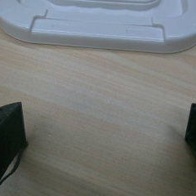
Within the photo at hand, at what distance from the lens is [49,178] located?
0.289ft

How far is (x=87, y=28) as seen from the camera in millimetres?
128

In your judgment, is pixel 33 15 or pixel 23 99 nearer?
pixel 23 99

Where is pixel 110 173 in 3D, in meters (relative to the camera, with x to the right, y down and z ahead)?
(0.006, 0.039, 0.091)

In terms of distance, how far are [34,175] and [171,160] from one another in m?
0.07

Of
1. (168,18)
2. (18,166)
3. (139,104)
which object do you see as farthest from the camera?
(168,18)

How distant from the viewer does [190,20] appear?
0.13 meters

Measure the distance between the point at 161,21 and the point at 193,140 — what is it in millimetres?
87

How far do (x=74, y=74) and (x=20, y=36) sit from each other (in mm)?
52

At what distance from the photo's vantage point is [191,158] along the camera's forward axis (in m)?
0.10

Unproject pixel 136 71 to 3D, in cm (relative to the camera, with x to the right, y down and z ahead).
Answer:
(2.6, -1.8, 12.2)

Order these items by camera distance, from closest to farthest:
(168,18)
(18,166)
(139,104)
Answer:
(18,166), (139,104), (168,18)

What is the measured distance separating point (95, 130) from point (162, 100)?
0.05m

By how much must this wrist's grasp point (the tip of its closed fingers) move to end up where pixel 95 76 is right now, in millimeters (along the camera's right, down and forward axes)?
(-5, -21, 6)

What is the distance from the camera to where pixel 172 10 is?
146 mm

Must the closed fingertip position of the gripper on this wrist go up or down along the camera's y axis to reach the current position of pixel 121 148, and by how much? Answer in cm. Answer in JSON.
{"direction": "down", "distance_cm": 2.1}

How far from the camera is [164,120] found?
0.11 meters

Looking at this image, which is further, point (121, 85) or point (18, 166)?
point (121, 85)

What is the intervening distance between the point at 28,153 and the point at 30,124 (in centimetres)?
1.6

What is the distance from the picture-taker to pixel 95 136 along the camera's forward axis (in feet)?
0.33

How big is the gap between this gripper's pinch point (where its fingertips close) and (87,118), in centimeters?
1.4

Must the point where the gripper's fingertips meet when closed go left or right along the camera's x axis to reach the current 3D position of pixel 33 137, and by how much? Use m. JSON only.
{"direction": "left", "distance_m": 0.040}

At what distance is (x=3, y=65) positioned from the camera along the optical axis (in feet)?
0.39

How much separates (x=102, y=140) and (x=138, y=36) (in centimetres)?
7.6

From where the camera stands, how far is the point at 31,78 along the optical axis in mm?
116

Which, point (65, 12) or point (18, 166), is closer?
point (18, 166)

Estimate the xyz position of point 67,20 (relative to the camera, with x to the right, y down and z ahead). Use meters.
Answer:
(-0.023, -0.057, 0.131)
